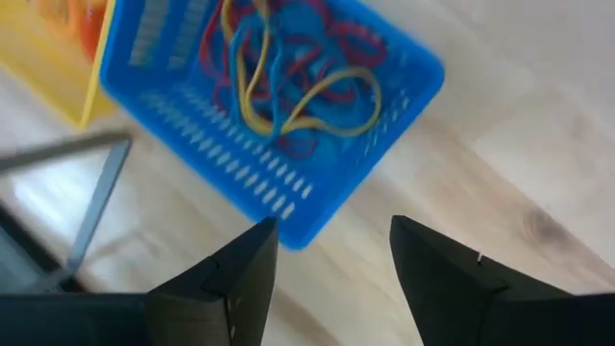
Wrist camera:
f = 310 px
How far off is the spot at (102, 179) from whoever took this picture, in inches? 11.7 inches
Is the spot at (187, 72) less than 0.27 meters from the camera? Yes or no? yes
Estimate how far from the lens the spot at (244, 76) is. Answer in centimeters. 18.6 centimeters
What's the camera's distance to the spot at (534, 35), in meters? 0.144 meters
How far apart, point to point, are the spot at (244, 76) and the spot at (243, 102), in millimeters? 15 millimeters
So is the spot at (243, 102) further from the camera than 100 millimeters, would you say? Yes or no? yes
